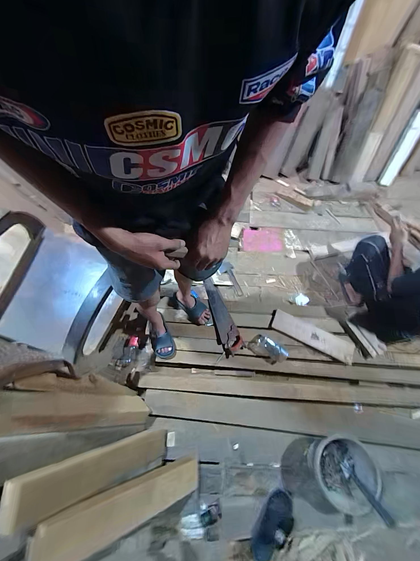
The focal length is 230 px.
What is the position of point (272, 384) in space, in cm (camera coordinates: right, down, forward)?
(34.2, 57.0, 124.6)

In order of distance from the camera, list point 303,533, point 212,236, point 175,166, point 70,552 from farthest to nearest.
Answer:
point 303,533 → point 70,552 → point 212,236 → point 175,166

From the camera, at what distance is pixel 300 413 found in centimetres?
115.4

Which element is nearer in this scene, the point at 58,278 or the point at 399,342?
the point at 58,278

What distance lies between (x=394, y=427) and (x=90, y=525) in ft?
5.04

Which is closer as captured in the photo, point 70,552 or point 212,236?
point 212,236

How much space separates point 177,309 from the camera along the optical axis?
1329 mm

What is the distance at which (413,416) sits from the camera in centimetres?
120.9

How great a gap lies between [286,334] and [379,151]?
68.50 inches

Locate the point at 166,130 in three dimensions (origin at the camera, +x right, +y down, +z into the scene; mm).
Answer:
(-39, -135, 205)

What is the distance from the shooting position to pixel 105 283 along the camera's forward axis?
2.772 feet

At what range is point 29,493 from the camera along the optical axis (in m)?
0.66

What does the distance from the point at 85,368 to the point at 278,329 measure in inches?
39.03

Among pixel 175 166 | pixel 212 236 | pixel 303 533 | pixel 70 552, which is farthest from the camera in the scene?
pixel 303 533

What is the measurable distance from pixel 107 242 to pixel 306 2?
0.35 meters

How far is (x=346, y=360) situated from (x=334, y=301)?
0.39 m

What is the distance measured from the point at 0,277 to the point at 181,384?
1063mm

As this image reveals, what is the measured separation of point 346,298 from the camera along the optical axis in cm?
150.2

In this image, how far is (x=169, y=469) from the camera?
101.6 centimetres

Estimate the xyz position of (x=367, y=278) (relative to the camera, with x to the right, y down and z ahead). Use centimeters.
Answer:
(87.2, -1.3, 125.9)

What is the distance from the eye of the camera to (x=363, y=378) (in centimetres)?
126.5

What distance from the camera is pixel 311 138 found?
6.220 ft

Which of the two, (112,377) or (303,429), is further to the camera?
(112,377)
